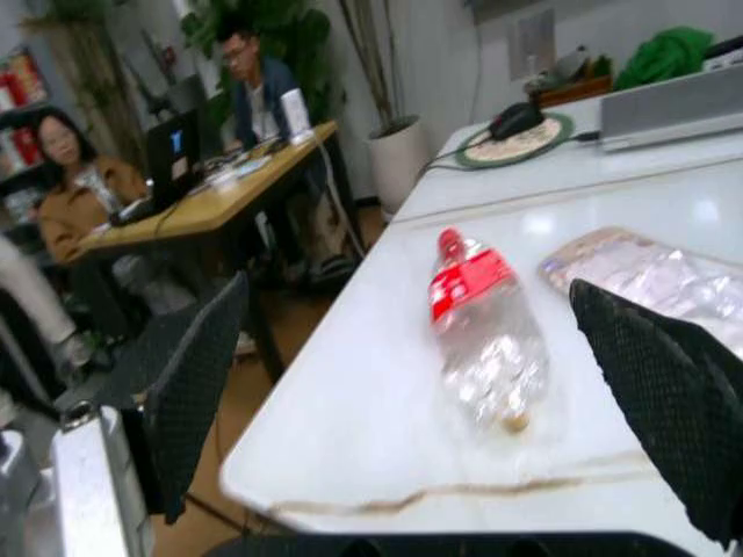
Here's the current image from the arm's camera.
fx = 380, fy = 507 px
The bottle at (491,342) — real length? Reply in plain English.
From one end to the other, the bottle at (491,342) is roughly 19.2 cm.

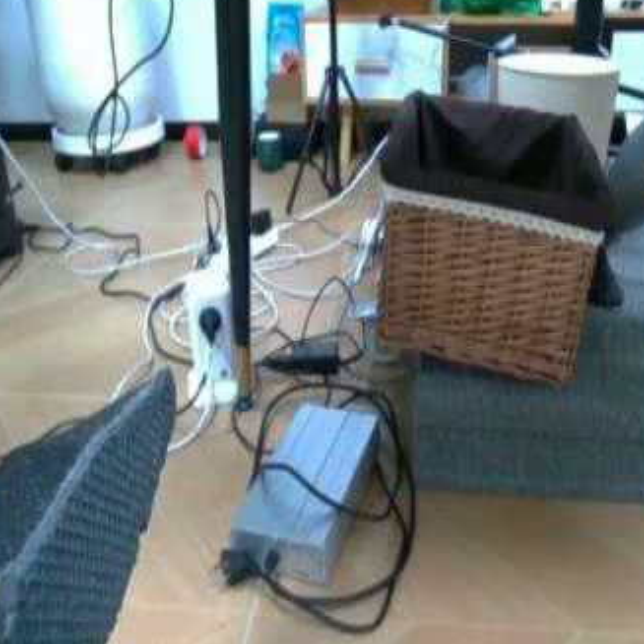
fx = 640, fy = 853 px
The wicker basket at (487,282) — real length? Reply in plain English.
From one end to the other, the wicker basket at (487,282) is roughly 29.2 cm.

